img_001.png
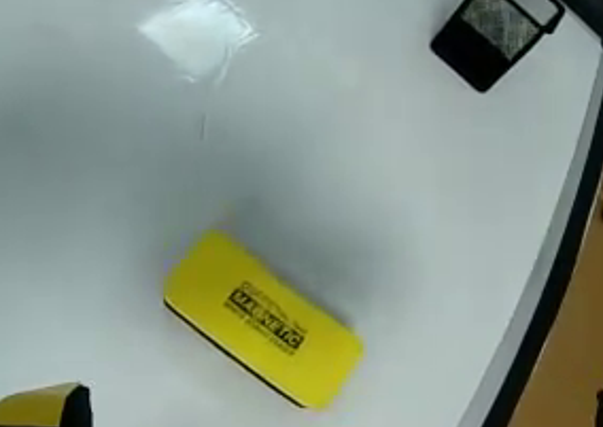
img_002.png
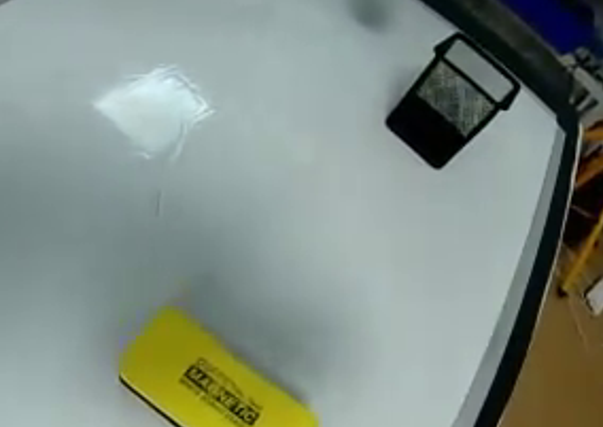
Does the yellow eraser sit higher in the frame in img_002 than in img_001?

no

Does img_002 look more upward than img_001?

yes

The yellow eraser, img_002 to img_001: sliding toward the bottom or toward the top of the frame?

toward the top

